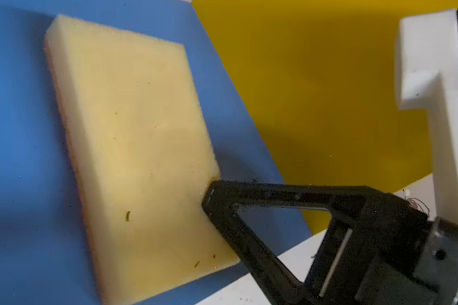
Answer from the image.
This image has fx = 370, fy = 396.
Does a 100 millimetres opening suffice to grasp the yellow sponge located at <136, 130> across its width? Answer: Yes
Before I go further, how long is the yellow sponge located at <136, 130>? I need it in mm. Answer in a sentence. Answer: At full length, the yellow sponge located at <136, 130> measures close to 114 millimetres.
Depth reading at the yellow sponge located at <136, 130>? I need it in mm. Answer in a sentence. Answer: The camera sees the yellow sponge located at <136, 130> at a depth of 166 millimetres.
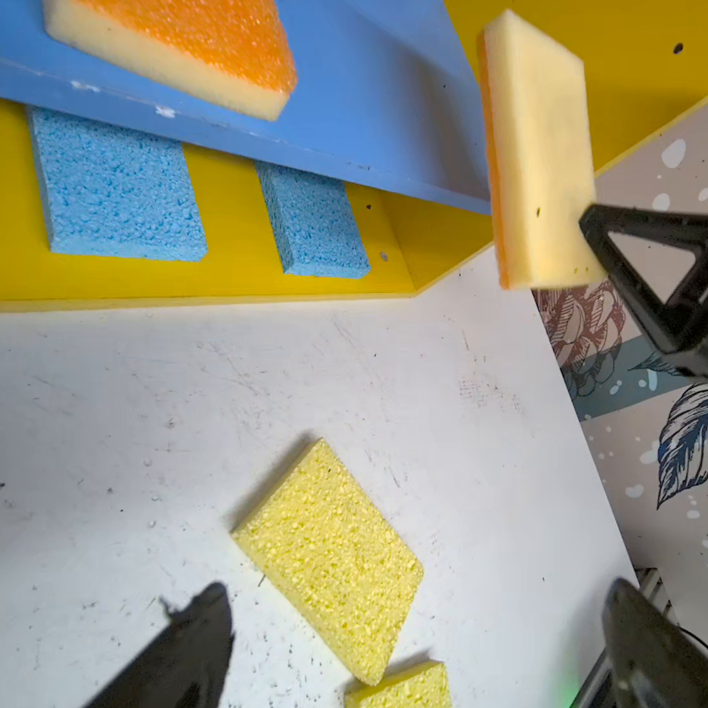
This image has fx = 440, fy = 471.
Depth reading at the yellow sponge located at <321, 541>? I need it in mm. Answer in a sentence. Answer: The camera sees the yellow sponge located at <321, 541> at a depth of 266 millimetres.
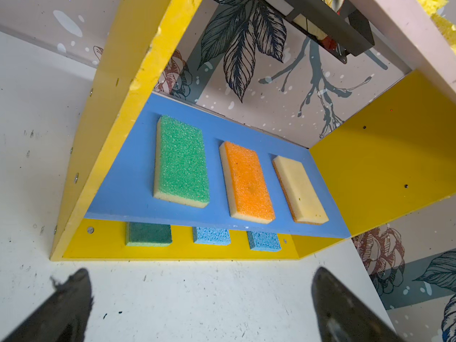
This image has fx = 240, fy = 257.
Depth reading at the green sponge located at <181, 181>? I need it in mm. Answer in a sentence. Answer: The camera sees the green sponge located at <181, 181> at a depth of 300 millimetres.
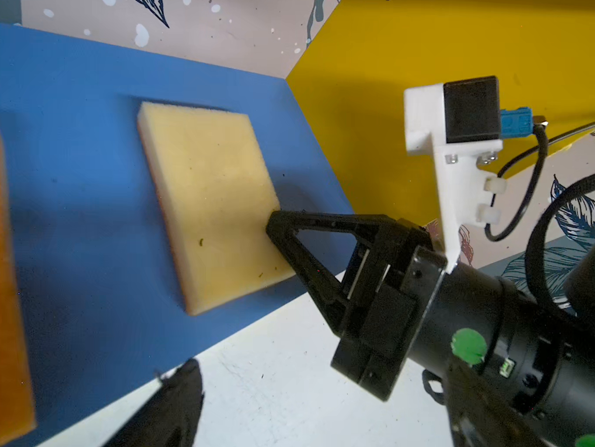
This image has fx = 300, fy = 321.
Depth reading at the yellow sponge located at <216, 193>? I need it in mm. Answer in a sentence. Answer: The camera sees the yellow sponge located at <216, 193> at a depth of 178 millimetres.
